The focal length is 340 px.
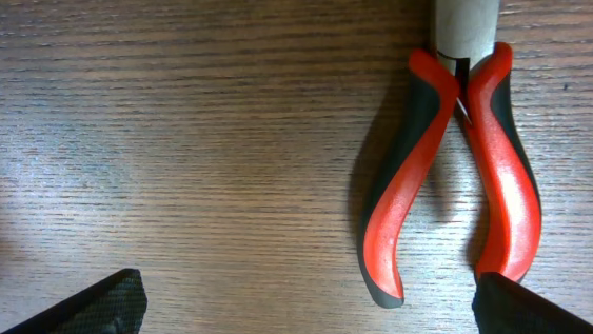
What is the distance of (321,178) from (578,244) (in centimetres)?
8.7

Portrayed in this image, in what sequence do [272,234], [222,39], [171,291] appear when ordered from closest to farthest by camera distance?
[222,39] → [272,234] → [171,291]

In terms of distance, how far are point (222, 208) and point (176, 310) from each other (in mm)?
62

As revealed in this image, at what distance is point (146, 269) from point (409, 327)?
0.347 feet

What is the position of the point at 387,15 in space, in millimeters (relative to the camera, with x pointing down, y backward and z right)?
(-35, -78, 21)

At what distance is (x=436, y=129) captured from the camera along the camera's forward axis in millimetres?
78

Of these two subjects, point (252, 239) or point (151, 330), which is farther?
point (151, 330)

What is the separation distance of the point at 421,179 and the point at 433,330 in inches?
3.26

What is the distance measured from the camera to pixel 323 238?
0.12 metres

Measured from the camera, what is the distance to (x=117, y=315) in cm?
8.5

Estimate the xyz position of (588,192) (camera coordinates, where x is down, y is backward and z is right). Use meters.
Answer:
(0.007, -0.097, 0.086)

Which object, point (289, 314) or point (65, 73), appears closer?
point (65, 73)

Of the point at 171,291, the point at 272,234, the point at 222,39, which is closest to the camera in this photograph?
the point at 222,39

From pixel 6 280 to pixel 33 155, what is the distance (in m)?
0.07

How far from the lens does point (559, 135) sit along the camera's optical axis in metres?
0.09

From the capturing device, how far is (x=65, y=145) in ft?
0.35

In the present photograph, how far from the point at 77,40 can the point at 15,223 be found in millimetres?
80

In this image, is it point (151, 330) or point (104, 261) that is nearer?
point (104, 261)

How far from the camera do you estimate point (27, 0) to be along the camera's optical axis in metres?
0.09

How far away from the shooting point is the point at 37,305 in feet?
0.50

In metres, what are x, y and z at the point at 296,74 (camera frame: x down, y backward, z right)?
(-0.024, -0.088, 0.000)

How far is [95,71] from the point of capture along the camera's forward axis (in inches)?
3.68

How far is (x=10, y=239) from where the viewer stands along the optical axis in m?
0.13
